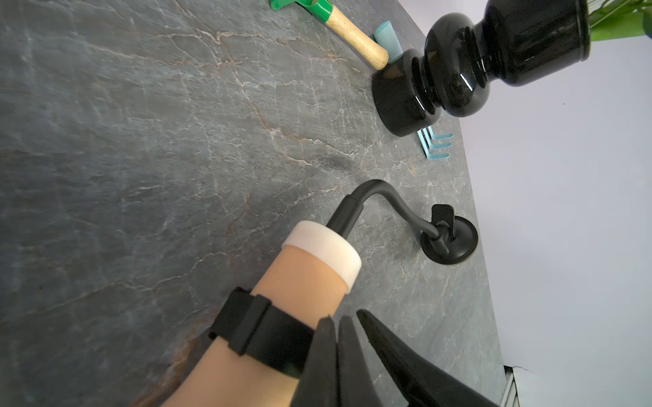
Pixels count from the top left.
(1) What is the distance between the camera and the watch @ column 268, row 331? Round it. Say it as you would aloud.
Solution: nine centimetres
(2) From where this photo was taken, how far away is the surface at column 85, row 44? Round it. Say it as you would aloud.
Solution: eleven centimetres
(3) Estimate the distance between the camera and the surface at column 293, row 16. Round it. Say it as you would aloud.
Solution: twenty-one centimetres
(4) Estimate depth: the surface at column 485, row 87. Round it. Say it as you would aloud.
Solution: twenty-four centimetres
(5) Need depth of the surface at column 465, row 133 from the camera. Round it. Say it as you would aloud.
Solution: fifty-seven centimetres
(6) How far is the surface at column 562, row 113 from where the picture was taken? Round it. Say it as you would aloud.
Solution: forty-six centimetres
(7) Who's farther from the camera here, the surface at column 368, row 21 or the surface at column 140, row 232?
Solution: the surface at column 368, row 21
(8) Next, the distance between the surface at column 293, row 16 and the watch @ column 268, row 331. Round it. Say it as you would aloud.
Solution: twenty-four centimetres
